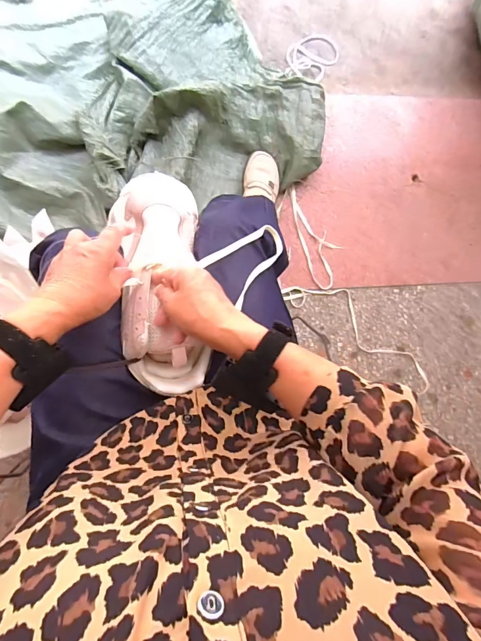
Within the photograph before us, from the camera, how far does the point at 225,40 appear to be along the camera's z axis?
89.4 cm

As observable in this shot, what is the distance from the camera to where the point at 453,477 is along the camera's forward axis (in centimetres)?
25.4

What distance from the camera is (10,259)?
469 mm

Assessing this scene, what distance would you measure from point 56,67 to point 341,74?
0.71 metres

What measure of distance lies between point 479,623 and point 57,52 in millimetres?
1137

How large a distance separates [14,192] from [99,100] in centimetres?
28.9

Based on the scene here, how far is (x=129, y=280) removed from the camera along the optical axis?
402 mm

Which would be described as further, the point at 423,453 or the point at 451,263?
the point at 451,263

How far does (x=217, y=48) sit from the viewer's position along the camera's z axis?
34.84 inches

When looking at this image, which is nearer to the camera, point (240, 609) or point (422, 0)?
point (240, 609)

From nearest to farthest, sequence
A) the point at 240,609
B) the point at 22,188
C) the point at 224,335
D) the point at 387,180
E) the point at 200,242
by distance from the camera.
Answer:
the point at 240,609 → the point at 224,335 → the point at 200,242 → the point at 22,188 → the point at 387,180

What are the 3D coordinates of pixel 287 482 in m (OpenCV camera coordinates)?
(0.034, 0.118, 0.269)

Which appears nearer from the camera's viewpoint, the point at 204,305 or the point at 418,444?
the point at 418,444

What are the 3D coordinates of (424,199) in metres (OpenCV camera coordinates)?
(0.461, -0.301, 0.919)

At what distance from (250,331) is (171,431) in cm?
13.5

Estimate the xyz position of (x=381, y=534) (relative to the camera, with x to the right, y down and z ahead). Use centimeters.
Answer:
(8.2, 12.5, 21.4)

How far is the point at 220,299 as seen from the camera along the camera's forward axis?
352mm

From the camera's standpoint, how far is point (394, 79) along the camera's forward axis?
1.03 m

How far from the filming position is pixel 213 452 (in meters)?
0.35

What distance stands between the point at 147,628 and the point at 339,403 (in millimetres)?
187

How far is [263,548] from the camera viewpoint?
7.64 inches

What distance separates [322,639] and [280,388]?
0.18 meters

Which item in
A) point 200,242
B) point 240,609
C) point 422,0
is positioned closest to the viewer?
point 240,609
